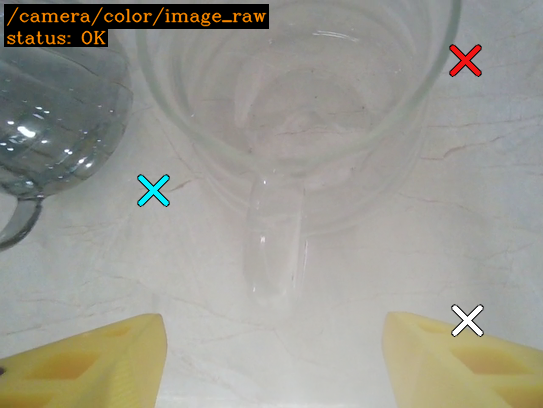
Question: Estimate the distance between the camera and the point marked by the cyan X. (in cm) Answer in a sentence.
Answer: The point marked by the cyan X sits about 18.4 cm away.

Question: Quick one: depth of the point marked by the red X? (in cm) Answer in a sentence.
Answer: Its depth is about 16.2 cm.

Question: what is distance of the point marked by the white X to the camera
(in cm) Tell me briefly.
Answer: 15.2 cm.

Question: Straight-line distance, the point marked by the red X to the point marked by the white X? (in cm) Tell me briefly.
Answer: Looks like 12.4 cm.

